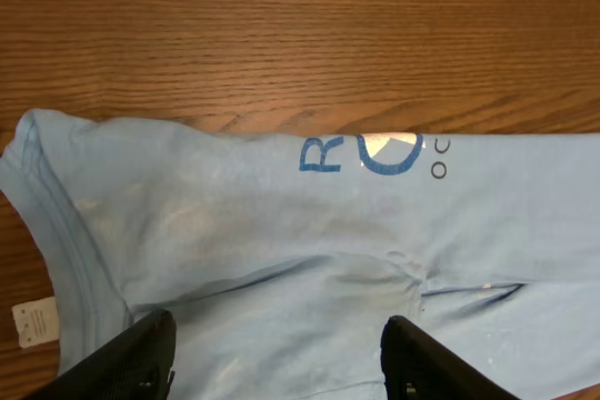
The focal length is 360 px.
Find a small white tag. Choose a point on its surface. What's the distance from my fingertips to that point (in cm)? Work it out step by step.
Where the fingertips would meet: at (277, 328), depth ≈ 9.5 cm
Small white tag: at (33, 322), depth ≈ 21.6 cm
Forward = object depth - fingertip depth = 21.6 - 9.5 = 12.1 cm
Right of the fingertips ≈ -14.9 cm
Down from the fingertips ≈ 4.0 cm
Total distance = √(forward² + right² + down²) = √(12.1² + (-14.9)² + 4.0²) = 19.6 cm
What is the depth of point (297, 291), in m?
0.26
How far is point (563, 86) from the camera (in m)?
0.32
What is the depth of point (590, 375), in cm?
33.9
